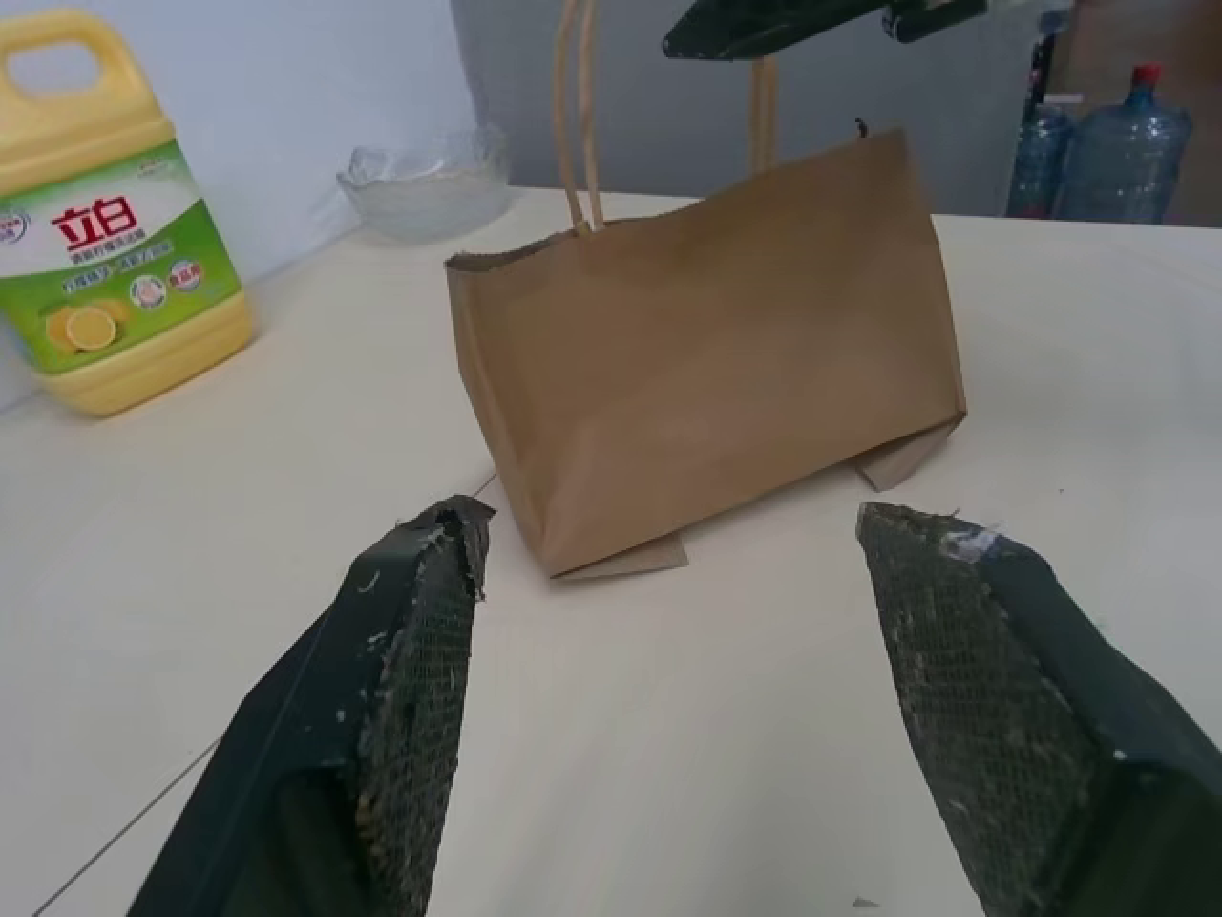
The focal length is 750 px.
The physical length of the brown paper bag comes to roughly 21 cm.
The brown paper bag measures 12 cm across.
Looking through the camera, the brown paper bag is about 31 cm away.
